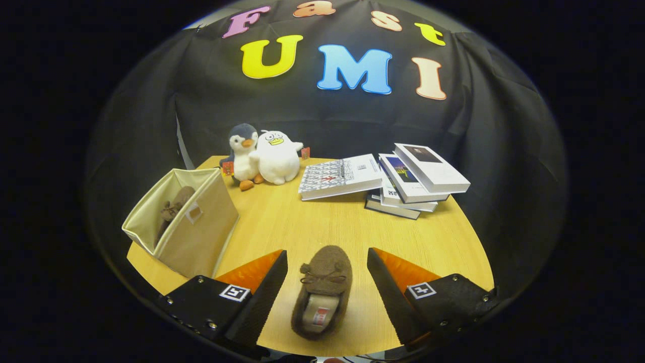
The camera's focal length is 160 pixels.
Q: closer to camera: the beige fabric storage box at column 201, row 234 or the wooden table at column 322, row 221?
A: beige fabric storage box
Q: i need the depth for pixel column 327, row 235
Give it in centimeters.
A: 36.9
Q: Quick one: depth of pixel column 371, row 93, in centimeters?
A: 58.0
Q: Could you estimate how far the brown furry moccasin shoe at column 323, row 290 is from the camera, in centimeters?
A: 22.2
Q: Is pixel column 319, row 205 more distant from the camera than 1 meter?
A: no
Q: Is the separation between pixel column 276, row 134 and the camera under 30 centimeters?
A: no
